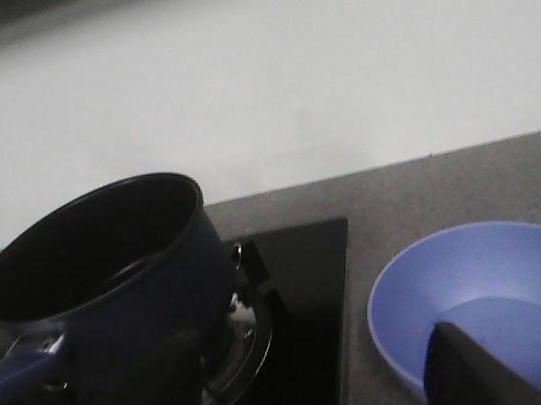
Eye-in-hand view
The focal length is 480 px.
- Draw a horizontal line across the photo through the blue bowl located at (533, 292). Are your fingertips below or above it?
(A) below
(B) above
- (A)
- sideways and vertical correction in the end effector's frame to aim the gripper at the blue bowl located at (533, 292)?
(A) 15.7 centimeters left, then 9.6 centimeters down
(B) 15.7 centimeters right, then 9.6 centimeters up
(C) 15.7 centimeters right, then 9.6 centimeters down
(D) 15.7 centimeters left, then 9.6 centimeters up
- (C)
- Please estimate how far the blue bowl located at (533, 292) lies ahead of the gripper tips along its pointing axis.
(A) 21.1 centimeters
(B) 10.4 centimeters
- (A)
